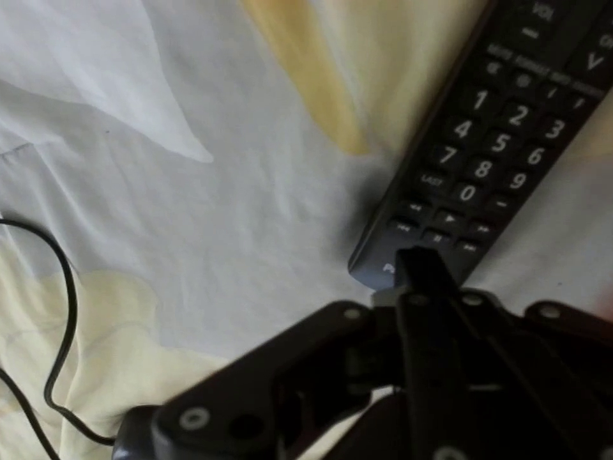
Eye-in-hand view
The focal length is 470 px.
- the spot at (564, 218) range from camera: 17.6 cm
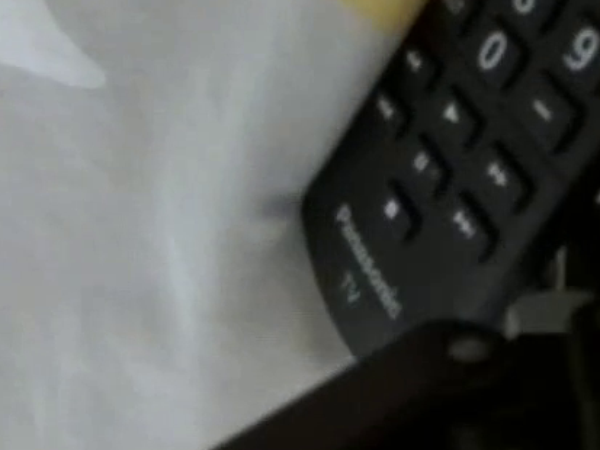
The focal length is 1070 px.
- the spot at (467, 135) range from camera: 16.6 cm
